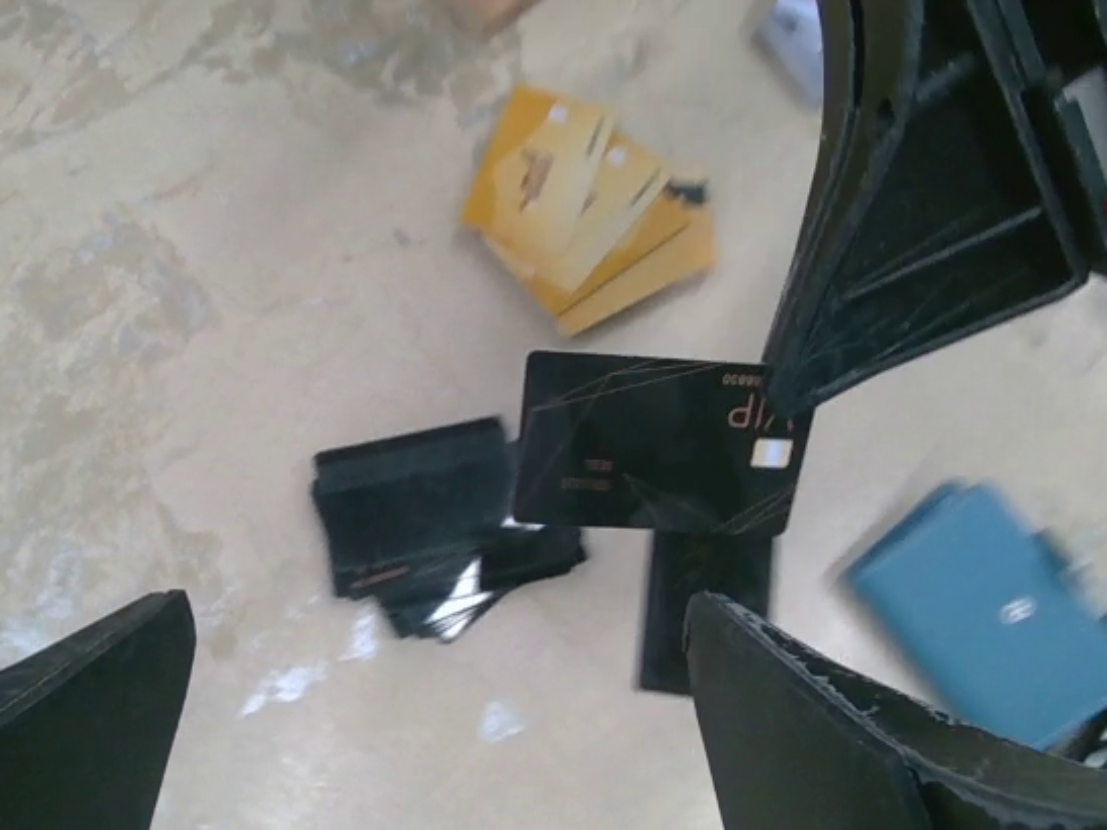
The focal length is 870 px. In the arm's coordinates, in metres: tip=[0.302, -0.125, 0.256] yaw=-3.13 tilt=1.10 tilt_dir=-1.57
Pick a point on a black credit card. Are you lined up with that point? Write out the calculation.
Black credit card: pixel (660, 450)
Where the gripper would land if it went straight down: (444, 665)
Error right in the image: about 0.063 m
Error up in the image: about 0.054 m
Image right, in the arm's axes = (cos(yaw), sin(yaw)) = (cos(-3.13), sin(-3.13)) = (-1.000, -0.012)
Image up, in the arm's axes = (-sin(yaw), cos(yaw)) = (0.012, -1.000)
Move = error right * image right + error up * image up = 0.063 * (-1.000, -0.012) + 0.054 * (0.012, -1.000) = (-0.062, -0.055) m
New position = tip + move = (0.302, -0.125) + (-0.062, -0.055) = (0.240, -0.180) m
Distance to move = sqrt((-0.062)^2 + (-0.055)^2) = 0.083 m
Lined up (within 0.02 m)? 0.083 >= 0.02, so no
